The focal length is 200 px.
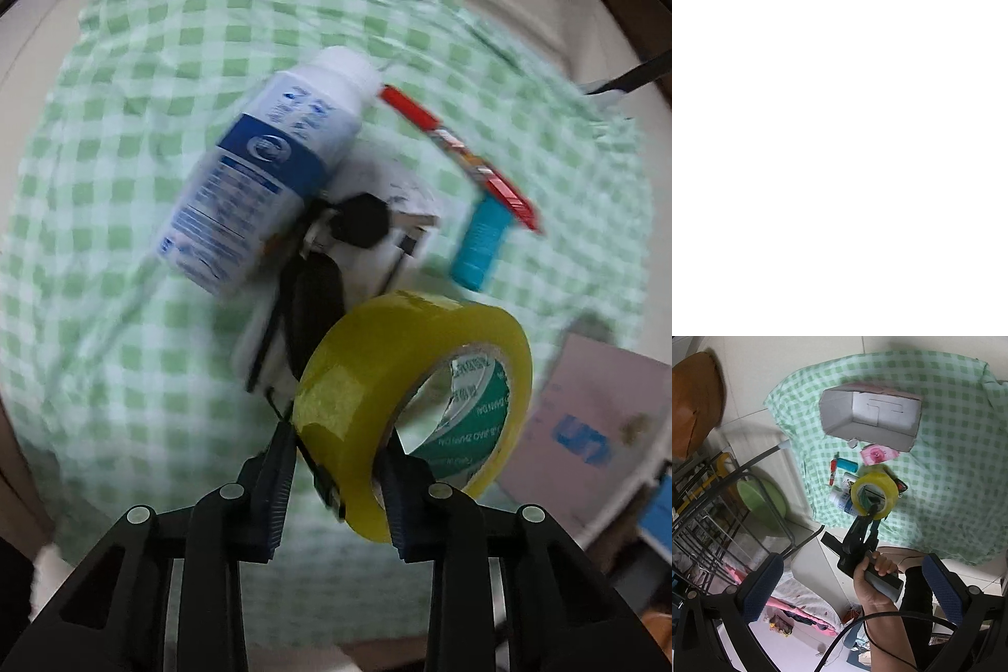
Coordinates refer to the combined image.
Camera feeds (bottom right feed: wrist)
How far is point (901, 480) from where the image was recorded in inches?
18.64

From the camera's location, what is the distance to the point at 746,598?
6.1 cm

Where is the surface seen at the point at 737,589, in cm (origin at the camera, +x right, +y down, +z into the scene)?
(-4.2, 3.3, 6.5)

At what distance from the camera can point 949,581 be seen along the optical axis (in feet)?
0.226

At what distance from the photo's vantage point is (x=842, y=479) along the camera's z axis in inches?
21.92

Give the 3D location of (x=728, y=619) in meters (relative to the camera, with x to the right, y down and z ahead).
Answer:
(-0.038, 0.037, 0.048)

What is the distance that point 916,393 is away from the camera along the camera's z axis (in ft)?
1.047

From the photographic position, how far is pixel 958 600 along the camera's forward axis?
0.057 metres

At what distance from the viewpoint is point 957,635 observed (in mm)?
42

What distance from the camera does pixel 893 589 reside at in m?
0.338

